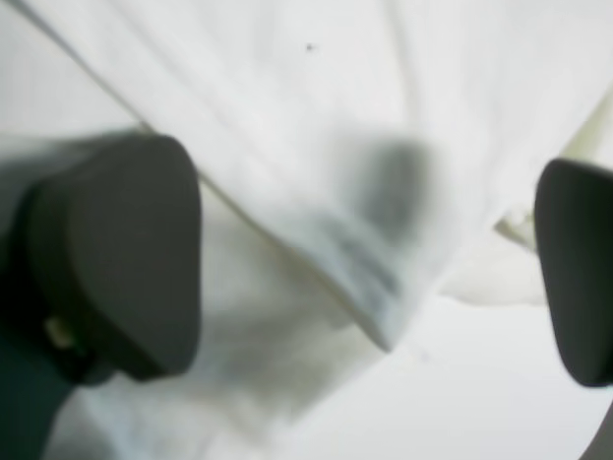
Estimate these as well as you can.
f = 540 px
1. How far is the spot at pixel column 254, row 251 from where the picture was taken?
About 0.14 m
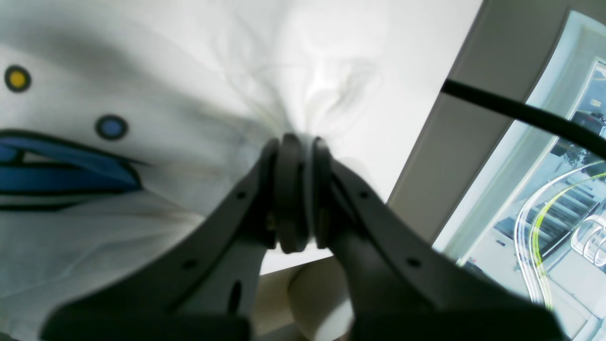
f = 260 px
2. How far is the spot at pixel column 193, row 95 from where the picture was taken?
About 0.11 m
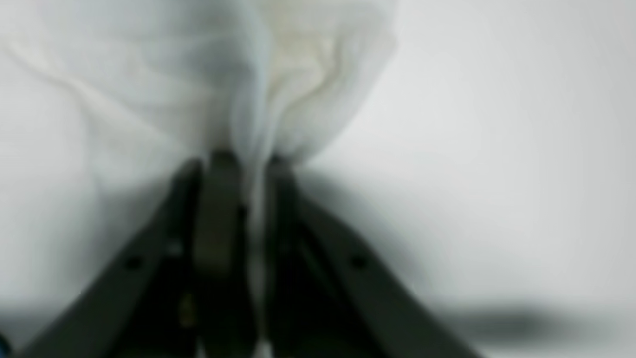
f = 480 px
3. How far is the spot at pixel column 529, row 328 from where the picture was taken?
About 0.14 m
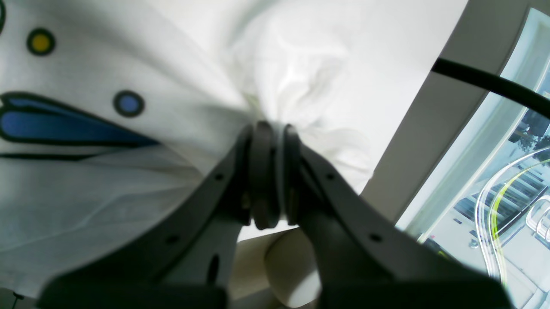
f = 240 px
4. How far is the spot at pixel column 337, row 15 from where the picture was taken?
About 0.14 m
